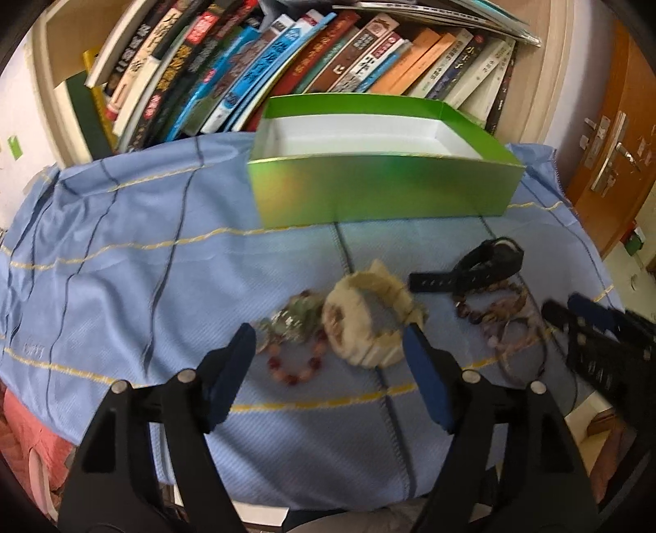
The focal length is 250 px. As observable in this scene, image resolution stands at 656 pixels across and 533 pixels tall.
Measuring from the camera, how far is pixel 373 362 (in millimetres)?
142

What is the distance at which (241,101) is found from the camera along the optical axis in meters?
0.307

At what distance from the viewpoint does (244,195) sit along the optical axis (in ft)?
0.874

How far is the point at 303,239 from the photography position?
0.735 ft

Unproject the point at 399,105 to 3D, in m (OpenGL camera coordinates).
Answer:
(0.109, 0.239, -0.323)

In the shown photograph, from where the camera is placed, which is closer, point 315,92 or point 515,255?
point 515,255

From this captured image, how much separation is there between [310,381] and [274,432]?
42 millimetres

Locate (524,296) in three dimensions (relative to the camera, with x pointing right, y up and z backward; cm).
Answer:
(17.6, -3.2, -17.5)

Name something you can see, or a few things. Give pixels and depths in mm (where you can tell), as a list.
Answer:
- black watch (480,266): 179 mm
- open green box (381,189): 209 mm
- blue cloth (122,287): 184 mm
- red bead bracelet (294,365)
- cream bracelet (361,323)

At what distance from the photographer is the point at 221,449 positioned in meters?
0.112

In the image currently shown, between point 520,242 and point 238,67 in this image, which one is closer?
point 520,242

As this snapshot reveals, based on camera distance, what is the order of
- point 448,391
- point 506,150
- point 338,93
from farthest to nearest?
point 338,93, point 506,150, point 448,391

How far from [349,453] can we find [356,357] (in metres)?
0.062

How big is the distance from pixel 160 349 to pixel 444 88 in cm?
49.3

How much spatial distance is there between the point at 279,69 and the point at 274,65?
0.051 feet

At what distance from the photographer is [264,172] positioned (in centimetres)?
18.3

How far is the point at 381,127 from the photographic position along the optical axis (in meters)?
0.348

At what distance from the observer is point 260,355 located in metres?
0.158
